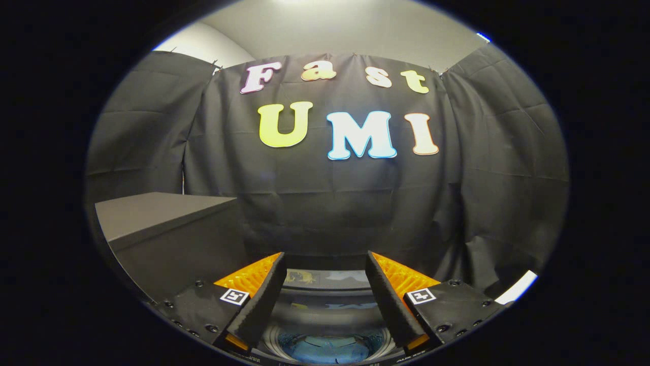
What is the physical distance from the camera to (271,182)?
841mm

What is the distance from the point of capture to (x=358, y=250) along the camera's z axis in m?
0.823

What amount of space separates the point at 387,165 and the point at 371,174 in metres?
0.102

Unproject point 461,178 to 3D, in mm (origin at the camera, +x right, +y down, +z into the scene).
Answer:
(732, -75, 703)

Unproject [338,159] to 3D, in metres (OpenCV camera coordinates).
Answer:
(0.051, -0.173, 0.820)

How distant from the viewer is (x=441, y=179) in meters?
0.782

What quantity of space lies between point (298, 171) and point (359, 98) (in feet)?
1.921

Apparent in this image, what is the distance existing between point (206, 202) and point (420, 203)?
899 millimetres

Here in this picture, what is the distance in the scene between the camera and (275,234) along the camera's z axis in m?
0.836

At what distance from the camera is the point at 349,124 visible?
80.9 centimetres

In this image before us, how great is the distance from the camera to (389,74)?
0.796 metres

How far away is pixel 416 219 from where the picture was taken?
79.6 centimetres

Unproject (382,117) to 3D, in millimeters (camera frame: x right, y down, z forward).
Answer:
(293, -455, 794)

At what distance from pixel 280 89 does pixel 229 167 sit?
626mm

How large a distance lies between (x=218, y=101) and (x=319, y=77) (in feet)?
2.207

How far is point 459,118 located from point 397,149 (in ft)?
1.712

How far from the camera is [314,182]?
32.76 inches

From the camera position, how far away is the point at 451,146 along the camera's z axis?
74.6 cm
